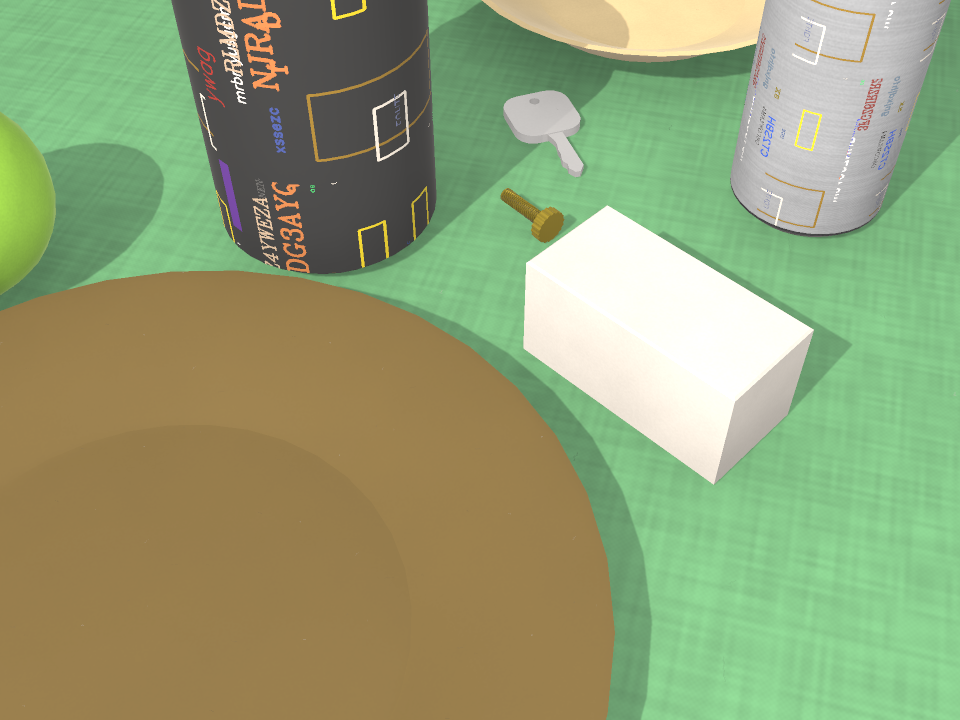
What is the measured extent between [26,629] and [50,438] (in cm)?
6.0

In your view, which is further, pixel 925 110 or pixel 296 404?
pixel 925 110

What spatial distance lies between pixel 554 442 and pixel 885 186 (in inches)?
6.25

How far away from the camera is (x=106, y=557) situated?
297mm

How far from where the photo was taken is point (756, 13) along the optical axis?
46.7 cm

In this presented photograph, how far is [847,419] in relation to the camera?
0.332 meters

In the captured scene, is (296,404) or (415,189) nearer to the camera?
(296,404)

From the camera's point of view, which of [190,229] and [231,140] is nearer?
[231,140]

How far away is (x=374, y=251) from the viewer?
14.39 inches

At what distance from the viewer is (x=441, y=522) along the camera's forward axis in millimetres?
299

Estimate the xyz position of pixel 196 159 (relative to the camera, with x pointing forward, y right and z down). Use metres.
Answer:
(0.416, -0.105, -0.074)

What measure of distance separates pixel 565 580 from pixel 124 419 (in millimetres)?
139

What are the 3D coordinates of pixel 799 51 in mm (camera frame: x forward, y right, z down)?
(336, 96, -92)

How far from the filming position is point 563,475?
296 mm

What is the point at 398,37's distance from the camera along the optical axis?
318 millimetres

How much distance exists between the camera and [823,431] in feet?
1.080
